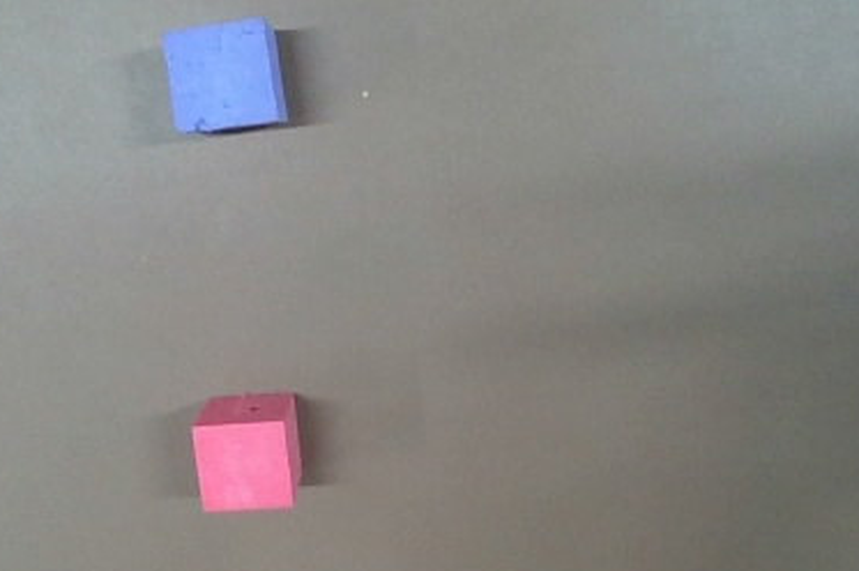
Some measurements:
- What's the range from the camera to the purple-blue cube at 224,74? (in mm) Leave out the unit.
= 521
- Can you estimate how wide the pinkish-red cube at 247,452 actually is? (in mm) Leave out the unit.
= 68
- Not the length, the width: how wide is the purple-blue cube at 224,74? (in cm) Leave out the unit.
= 6.5
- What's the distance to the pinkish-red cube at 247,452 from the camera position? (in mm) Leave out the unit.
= 571
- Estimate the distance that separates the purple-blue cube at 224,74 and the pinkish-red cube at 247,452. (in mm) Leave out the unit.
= 233
